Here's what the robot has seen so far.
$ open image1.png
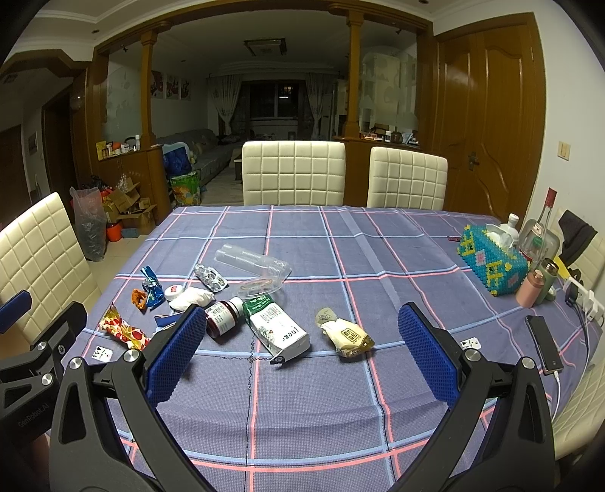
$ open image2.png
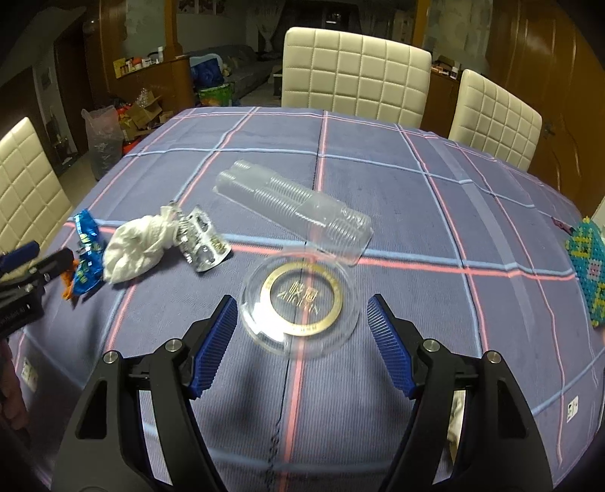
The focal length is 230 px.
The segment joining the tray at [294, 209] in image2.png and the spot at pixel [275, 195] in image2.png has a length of 25 mm.
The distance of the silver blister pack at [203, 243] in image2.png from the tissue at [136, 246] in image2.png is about 59 mm.
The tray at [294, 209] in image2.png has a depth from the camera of 202 mm.
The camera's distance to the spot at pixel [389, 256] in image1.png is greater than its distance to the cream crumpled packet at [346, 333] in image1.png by 223 mm.
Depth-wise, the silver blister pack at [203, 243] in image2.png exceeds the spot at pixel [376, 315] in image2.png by 76 mm.
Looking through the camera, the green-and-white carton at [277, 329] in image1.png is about 294 mm away.
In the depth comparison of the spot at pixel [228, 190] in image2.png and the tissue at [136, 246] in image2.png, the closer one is the tissue at [136, 246] in image2.png.
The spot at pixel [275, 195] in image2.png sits 212 mm from the camera.
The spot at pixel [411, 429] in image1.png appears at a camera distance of 192 mm.
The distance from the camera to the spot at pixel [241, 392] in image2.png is 121 mm.
